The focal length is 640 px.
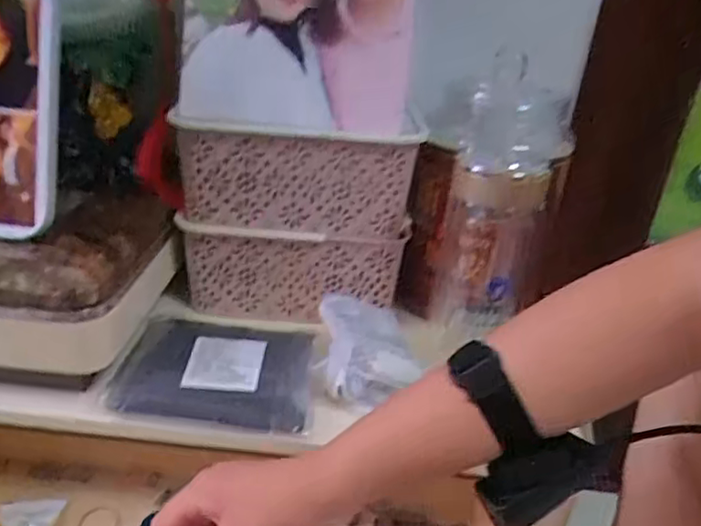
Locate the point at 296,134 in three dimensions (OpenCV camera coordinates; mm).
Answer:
(-48, -111, 576)

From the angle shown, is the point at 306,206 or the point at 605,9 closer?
the point at 306,206

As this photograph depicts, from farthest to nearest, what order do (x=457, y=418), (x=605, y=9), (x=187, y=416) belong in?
(x=605, y=9)
(x=187, y=416)
(x=457, y=418)

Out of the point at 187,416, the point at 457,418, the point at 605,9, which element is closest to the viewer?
the point at 457,418

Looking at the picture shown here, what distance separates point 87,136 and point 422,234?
0.34 m

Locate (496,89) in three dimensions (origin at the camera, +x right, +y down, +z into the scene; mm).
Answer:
(136, -160, 626)

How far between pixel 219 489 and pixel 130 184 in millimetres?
345

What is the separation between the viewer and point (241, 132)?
1.881 ft

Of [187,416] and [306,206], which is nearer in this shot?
[187,416]

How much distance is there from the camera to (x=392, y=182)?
1.969ft

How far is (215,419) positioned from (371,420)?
0.604 feet

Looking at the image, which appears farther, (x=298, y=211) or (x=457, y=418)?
(x=298, y=211)

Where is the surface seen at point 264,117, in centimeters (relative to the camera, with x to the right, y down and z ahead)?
(-8.6, -14.2, 64.7)

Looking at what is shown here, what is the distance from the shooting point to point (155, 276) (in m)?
0.63

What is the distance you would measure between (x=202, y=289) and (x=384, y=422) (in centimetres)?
34.7

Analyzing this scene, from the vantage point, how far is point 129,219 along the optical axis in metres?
0.62

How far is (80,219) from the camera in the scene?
2.036 ft

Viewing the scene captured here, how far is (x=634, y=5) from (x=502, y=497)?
1.850 feet

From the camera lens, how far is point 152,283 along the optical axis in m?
0.63

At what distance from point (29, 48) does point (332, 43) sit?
10.08 inches

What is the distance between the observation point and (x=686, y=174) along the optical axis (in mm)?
785

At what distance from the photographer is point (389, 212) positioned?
61.4cm

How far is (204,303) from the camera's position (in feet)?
2.17
